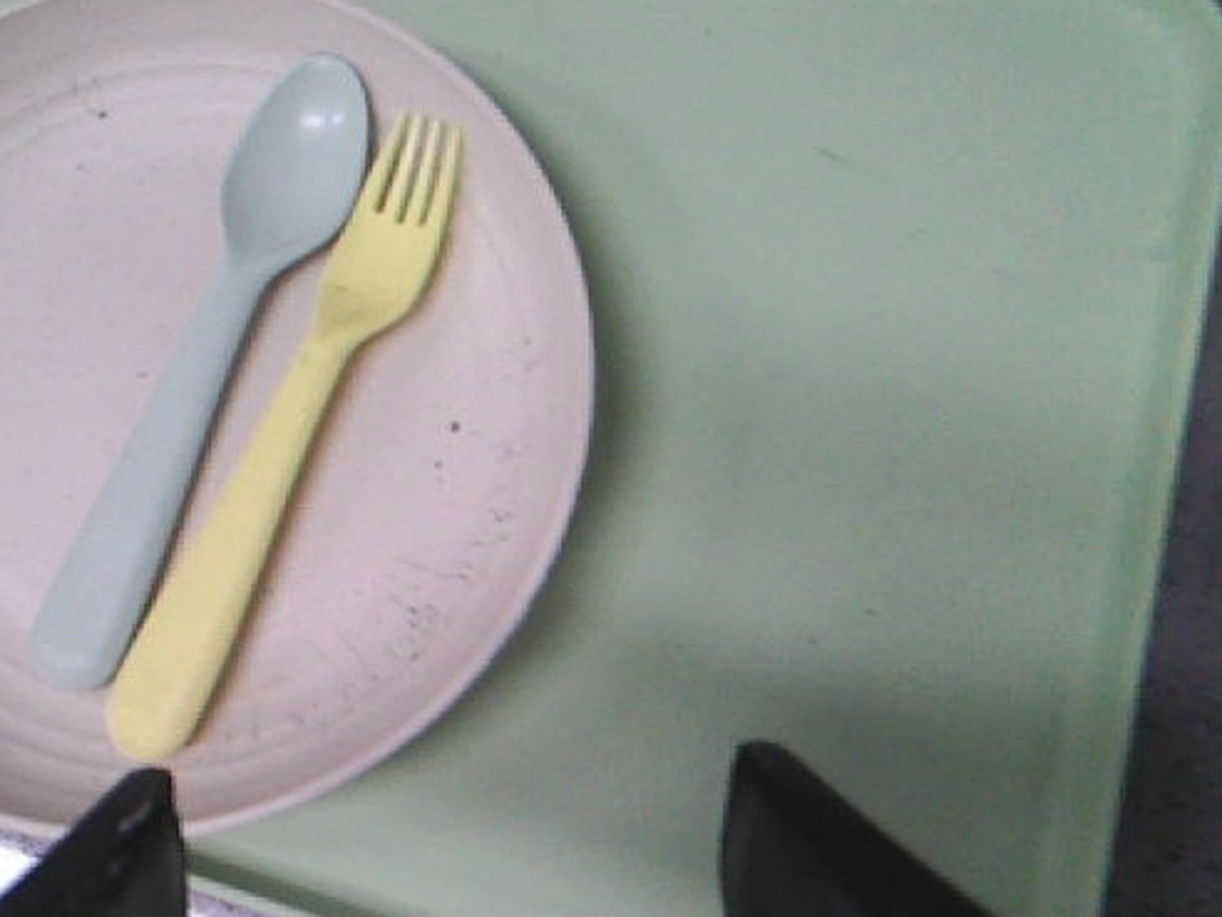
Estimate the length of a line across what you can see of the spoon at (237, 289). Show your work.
Real size ≈ 15.7 cm
Edges: (45, 675), (350, 66)
Size in the image = √((350 - 45)² + (675 - 66)²) = 681 px
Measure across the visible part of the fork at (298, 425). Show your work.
Real size ≈ 16.0 cm
Edges: (132, 756), (449, 126)
Size in the image = √((449 - 132)² + (756 - 126)²) = 705 px
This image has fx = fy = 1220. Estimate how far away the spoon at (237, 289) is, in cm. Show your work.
Depth = focal length × real size / size in the image = 1220 × 15.7 / 681 = 28.1 cm
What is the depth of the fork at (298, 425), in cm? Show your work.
Depth = focal length × real size / size in the image = 1220 × 16.0 / 705 = 27.7 cm
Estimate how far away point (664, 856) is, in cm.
26.2
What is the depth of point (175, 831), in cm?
10.4
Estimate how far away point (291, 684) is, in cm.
27.2
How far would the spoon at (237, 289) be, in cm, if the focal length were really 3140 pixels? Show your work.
Depth = focal length × real size / size in the image = 3140 × 15.7 / 681 = 72.4 cm
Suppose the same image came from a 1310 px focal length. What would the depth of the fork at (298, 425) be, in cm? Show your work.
Depth = focal length × real size / size in the image = 1310 × 16.0 / 705 = 29.7 cm
